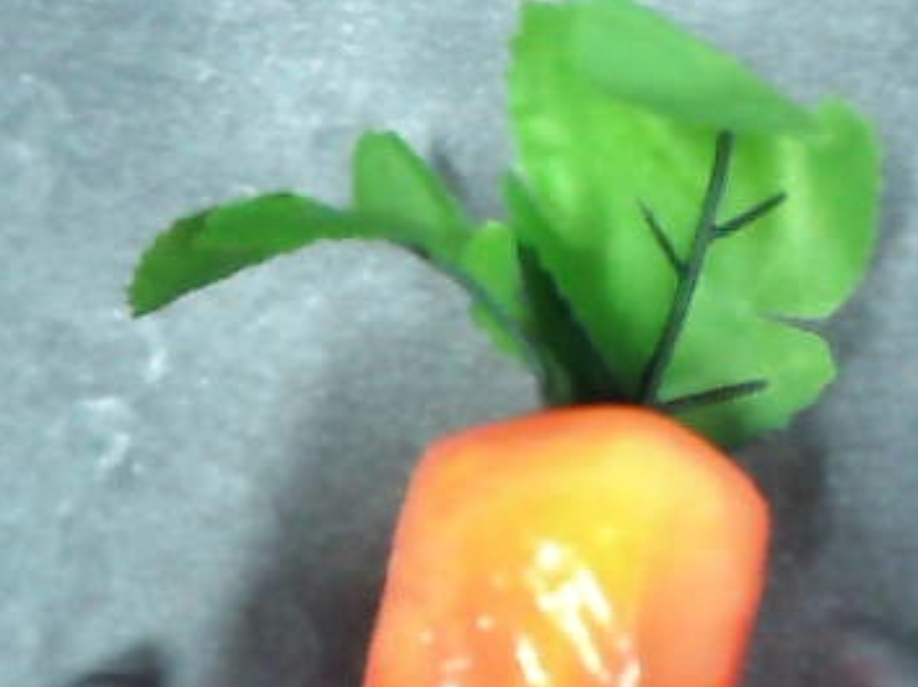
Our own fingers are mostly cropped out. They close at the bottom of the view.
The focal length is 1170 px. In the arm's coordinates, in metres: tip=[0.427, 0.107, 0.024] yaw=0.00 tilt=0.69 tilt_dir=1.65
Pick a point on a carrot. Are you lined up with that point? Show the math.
Carrot: at (540, 683)
Going straight down, the gripper lands at: (507, 667)
Offset right in the picture ≈ 0.005 m
Offset up in the picture ≈ -0.005 m
Picture right, in the arm's axes = (cos(yaw), sin(yaw)) = (cos(0.00), sin(0.00)) = (1.000, 0.000)
Picture up, in the arm's axes = (-sin(yaw), cos(yaw)) = (0.000, 1.000)
Move = offset right × picture right + offset up × picture up = 0.005 × (1.000, 0.000) + (-0.005) × (0.000, 1.000) = (0.005, -0.005) m
Goal = tip + move = (0.427, 0.107) + (0.005, -0.005) = (0.432, 0.102) m
Length of the move = √(0.005² + (-0.005)²) = 0.007 m
Lined up (within 0.02 m)? 0.007 < 0.02, so yes
